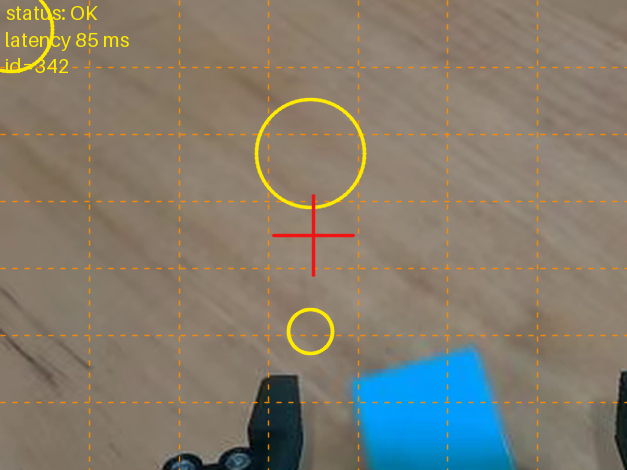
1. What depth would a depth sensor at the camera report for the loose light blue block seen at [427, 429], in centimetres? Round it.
Maybe 18 centimeters.
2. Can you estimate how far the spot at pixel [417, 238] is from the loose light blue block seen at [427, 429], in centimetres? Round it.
I get 7 centimeters.
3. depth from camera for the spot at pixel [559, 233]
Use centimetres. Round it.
Somewhere near 23 centimeters.
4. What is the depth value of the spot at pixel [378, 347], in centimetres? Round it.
22 centimeters.
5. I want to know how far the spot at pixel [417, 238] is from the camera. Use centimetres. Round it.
I'd say 23 centimeters.
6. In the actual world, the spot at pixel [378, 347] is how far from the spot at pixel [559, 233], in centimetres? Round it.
The distance is about 6 centimeters.
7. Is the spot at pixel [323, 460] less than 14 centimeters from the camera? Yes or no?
No
